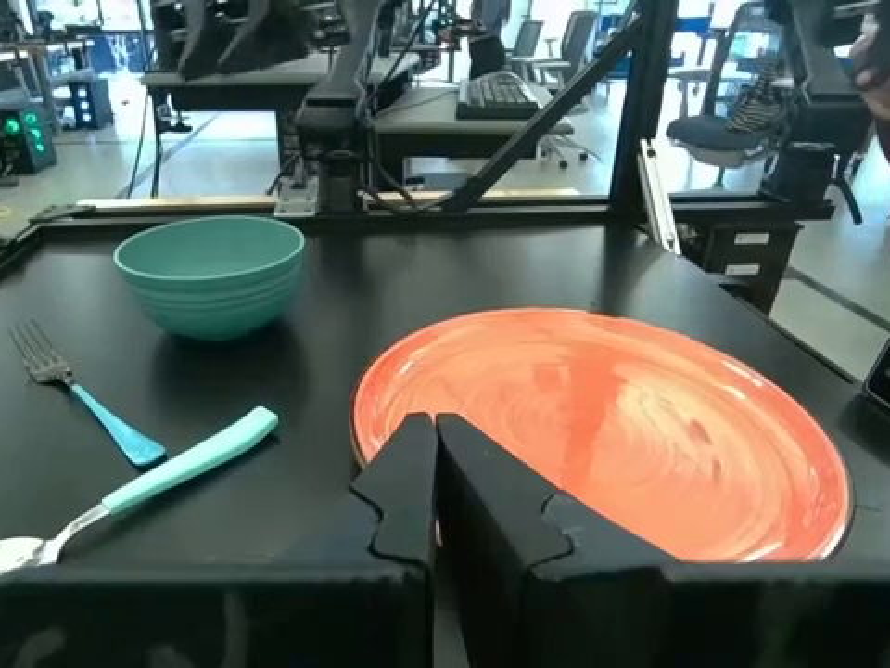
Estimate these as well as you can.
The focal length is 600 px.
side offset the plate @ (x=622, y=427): right by 13.5 centimetres
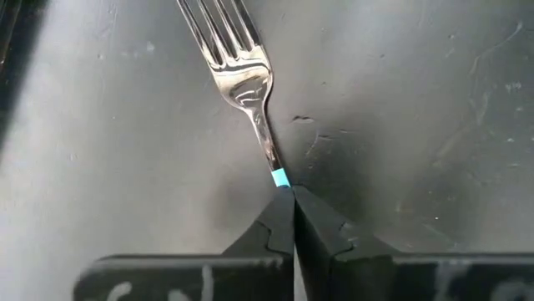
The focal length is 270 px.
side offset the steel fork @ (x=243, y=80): left by 1.9 centimetres
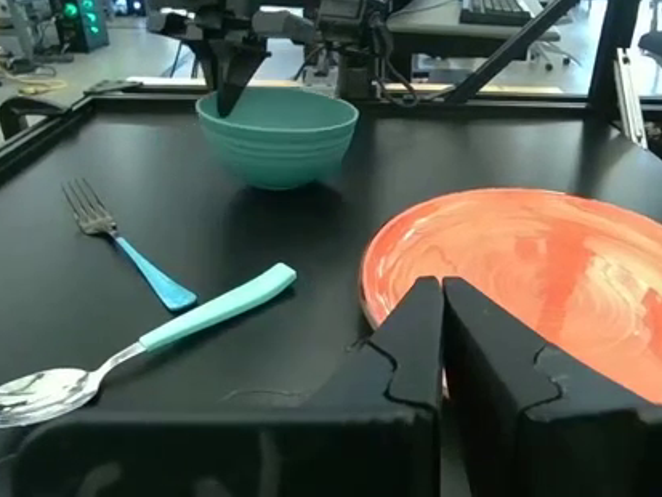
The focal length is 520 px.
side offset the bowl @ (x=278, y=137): left by 11.1 centimetres
